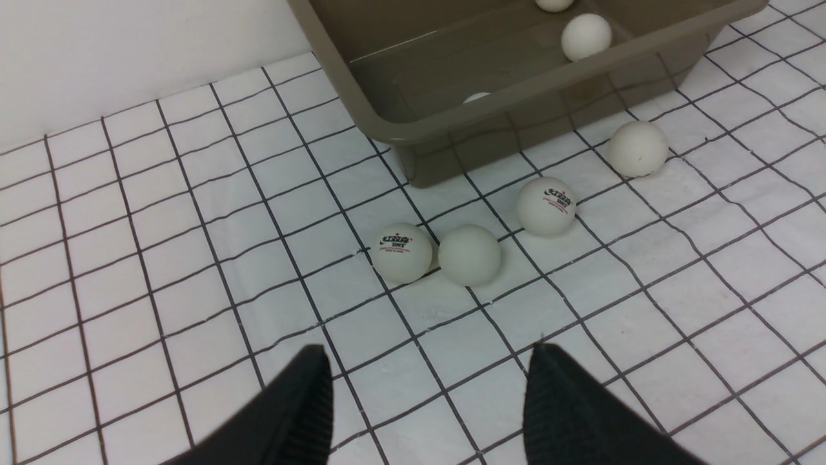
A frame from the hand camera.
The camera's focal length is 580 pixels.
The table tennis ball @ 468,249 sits 0.356 m from the camera.
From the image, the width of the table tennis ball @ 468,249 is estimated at 0.039 m.
